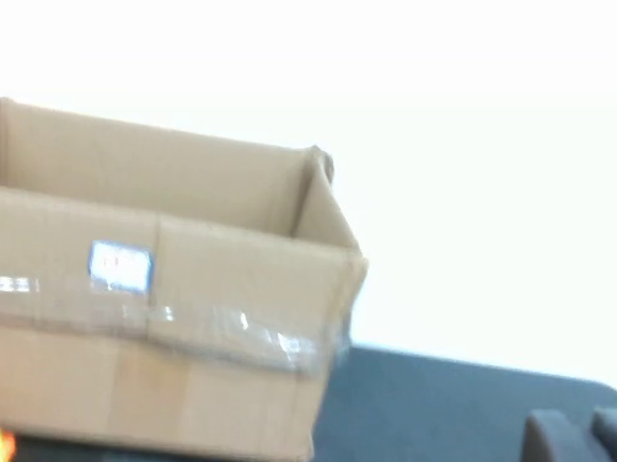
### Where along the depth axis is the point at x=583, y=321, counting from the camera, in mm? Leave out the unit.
773

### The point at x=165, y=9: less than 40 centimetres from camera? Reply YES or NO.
NO

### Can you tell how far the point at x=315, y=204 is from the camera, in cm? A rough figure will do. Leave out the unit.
61

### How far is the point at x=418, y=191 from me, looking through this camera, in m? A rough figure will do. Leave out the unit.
0.69

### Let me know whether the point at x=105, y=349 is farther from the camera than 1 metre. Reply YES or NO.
NO

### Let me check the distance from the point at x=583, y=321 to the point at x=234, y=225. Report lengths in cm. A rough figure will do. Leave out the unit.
38

